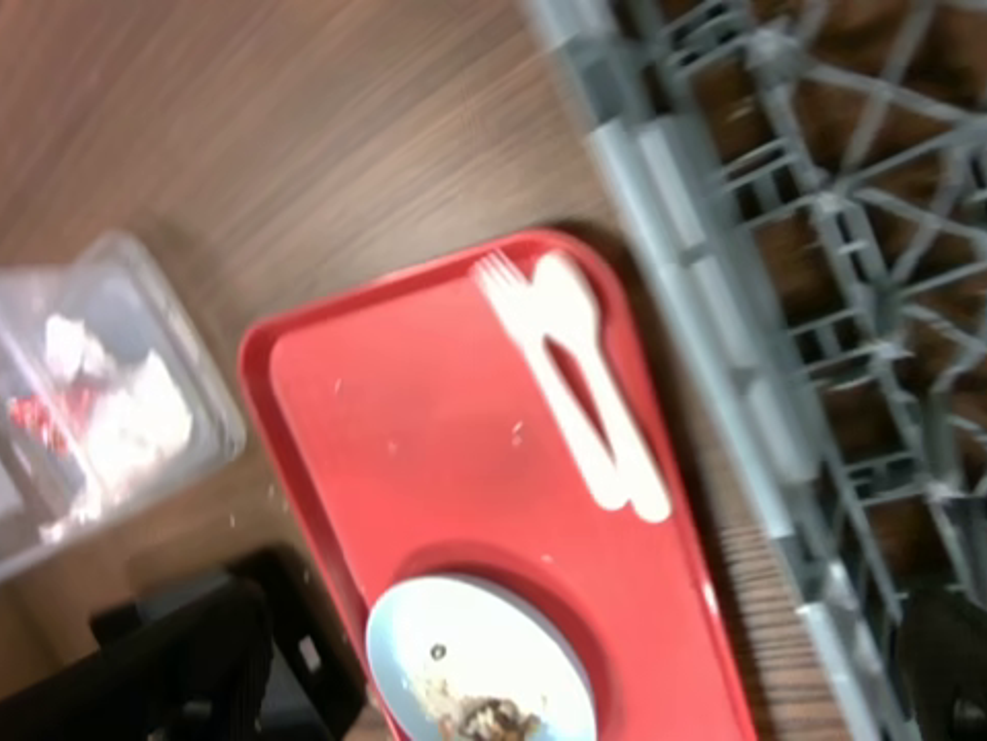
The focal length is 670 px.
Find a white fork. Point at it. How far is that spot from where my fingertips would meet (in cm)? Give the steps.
Where the fingertips would meet: pixel (582, 614), depth ≈ 9.5 cm
White fork: pixel (504, 287), depth ≈ 36.2 cm
Ahead = object depth - fingertip depth = 36.2 - 9.5 = 26.7 cm
Right of the fingertips ≈ -4.3 cm
Down from the fingertips ≈ -7.9 cm
Total distance = √(ahead² + right² + down²) = √(26.7² + (-4.3)² + (-7.9)²) = 28.2 cm
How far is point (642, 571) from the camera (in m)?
0.394
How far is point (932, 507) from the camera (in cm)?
30.6
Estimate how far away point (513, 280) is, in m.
0.361
